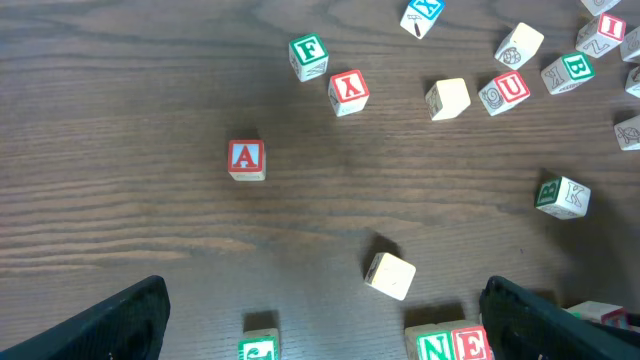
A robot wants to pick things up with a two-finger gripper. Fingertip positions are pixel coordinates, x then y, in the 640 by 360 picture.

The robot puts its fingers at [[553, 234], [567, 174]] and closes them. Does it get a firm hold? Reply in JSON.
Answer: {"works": true}

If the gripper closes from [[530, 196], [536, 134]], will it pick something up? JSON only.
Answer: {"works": false, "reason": "finger_hits_object"}

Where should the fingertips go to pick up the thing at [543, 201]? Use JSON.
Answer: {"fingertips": [[551, 234], [558, 169]]}

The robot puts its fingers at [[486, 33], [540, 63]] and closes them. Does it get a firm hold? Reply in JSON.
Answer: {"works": true}

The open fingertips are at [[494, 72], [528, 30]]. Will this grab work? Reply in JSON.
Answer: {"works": true}

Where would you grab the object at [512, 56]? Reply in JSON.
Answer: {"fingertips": [[492, 38], [532, 65]]}

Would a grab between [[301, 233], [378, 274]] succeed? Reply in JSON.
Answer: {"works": false, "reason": "finger_hits_object"}

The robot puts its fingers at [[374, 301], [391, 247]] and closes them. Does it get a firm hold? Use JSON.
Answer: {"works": true}

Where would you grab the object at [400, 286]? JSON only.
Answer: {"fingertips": [[358, 261], [412, 287]]}

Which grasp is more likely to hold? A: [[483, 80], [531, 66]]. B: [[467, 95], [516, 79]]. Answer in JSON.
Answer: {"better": "B", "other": "finger_hits_object"}

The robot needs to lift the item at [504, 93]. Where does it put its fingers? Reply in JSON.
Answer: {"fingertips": [[469, 91], [524, 107]]}

